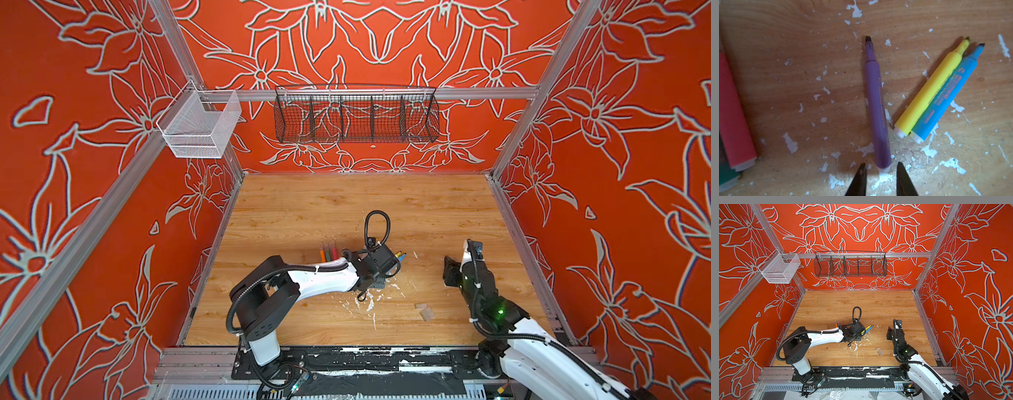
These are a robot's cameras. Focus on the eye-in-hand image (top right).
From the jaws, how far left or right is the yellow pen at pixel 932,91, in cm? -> 5.4 cm right
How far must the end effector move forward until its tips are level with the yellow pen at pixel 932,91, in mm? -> 47 mm
